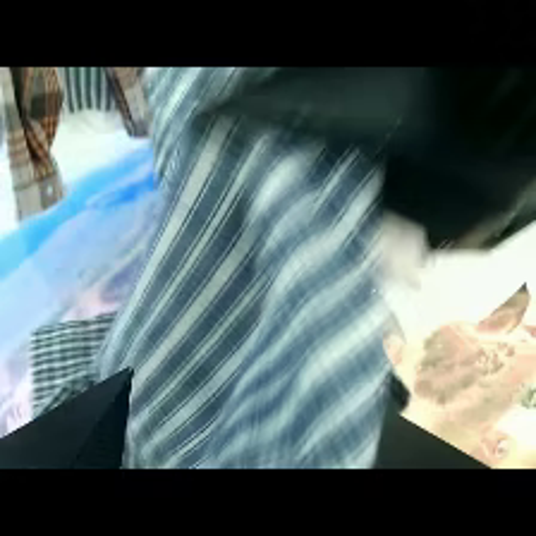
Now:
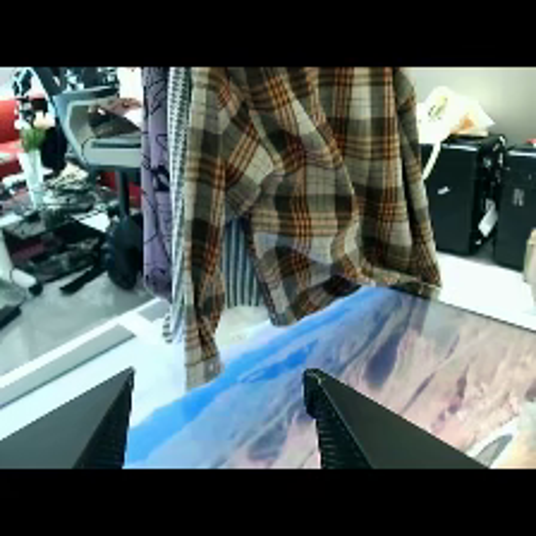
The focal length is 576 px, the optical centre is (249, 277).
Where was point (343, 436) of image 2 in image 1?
on the gripper
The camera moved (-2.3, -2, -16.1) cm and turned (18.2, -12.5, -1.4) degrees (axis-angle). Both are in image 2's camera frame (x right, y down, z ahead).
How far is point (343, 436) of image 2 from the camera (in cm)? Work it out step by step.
In image 1: it moves with the camera, so can't triangulate
Depth by eye ≈ 12.4 cm
